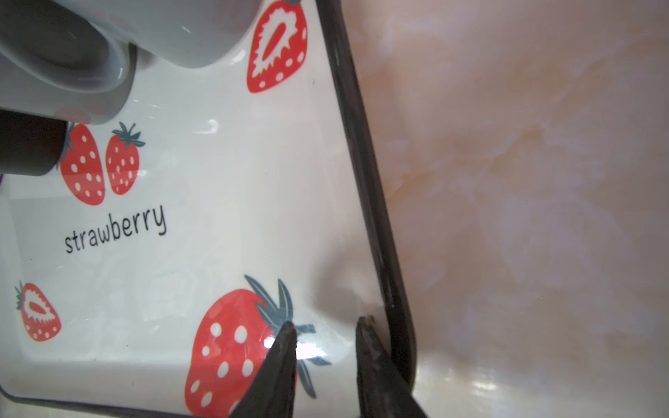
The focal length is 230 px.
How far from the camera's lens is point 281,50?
10.1 centimetres

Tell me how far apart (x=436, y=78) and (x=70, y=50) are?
156mm

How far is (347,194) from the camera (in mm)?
96

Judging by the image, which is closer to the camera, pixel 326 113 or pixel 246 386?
pixel 326 113

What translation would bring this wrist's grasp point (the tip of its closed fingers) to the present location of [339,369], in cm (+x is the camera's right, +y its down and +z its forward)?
(0.7, 2.0, 0.9)

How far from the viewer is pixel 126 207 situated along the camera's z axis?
14.6 cm

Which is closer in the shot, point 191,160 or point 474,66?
point 474,66

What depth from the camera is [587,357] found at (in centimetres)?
7.5

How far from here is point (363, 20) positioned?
0.297ft

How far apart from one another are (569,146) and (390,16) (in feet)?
0.238

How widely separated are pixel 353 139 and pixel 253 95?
0.051 m

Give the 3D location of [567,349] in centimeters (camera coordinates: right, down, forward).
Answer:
(7.9, 4.6, 7.6)

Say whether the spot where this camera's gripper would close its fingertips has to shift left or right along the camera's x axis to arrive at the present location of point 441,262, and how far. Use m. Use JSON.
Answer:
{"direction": "right", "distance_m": 0.045}

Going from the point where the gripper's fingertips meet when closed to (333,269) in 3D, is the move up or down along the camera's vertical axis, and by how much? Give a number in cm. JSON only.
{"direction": "up", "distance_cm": 2.2}

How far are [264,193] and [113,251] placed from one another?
0.123 m

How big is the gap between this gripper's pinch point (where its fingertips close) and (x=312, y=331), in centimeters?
1.4

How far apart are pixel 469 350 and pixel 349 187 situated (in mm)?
72

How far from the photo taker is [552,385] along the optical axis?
0.078 metres

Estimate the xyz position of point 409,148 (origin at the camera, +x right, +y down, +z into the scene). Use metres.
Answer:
(0.032, -0.018, 0.089)

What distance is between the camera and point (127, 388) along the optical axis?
147 millimetres

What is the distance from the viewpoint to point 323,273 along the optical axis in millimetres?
103

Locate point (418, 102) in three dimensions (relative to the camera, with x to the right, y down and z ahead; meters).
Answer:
(0.035, -0.033, 0.087)

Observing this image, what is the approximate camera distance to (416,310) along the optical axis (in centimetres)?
9.2

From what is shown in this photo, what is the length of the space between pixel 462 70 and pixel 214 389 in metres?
0.179
